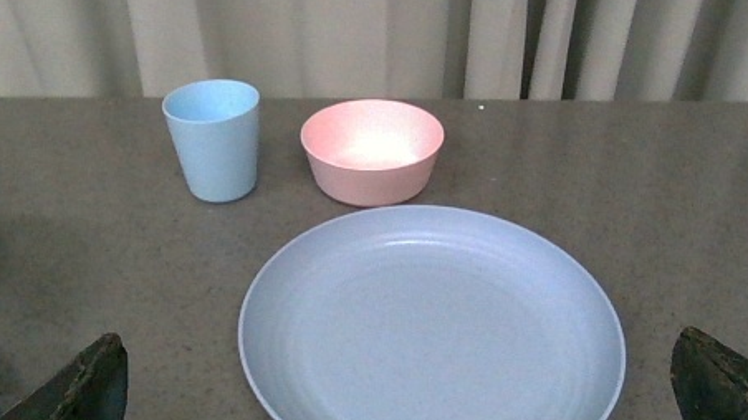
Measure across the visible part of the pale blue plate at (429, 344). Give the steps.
Actual span ≈ 22.1 cm
Edge pixels: (237, 338), (627, 358)
Span in the image = √((627 - 237)² + (358 - 338)²) = 391 px
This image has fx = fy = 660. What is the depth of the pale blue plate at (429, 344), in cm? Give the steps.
Distance = focal length · actual span / span in the image = 660 · 22.1 / 391 = 37.3 cm
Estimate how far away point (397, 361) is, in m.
0.40
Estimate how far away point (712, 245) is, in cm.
49.5
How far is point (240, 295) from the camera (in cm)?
45.6
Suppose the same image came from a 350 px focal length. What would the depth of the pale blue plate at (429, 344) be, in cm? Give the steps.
Distance = focal length · actual span / span in the image = 350 · 22.1 / 391 = 19.8 cm
